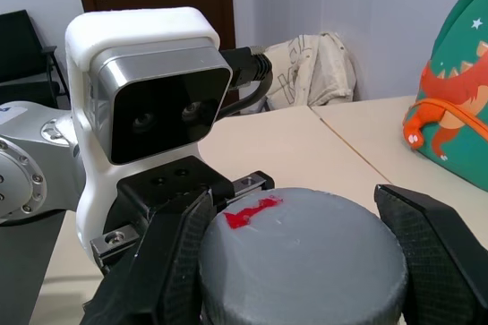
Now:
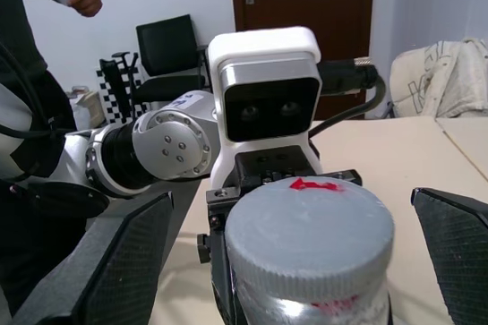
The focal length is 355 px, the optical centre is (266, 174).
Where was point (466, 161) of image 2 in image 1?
[345, 145]
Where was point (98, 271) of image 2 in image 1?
on the gripper
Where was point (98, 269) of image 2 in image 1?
on the gripper
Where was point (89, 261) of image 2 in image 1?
on the gripper
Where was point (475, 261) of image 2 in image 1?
on the gripper
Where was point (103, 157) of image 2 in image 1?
out of view
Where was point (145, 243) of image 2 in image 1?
on the gripper
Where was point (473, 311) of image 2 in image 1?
on the gripper
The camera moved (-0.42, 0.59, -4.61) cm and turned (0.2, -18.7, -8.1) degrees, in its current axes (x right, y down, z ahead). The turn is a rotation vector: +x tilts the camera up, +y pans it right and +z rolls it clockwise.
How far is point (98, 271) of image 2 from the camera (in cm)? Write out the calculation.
Match in image 1: it moves with the camera, so can't triangulate
Estimated depth: about 6.2 cm
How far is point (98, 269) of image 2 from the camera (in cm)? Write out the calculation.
Match in image 1: it moves with the camera, so can't triangulate
Estimated depth: about 6.2 cm
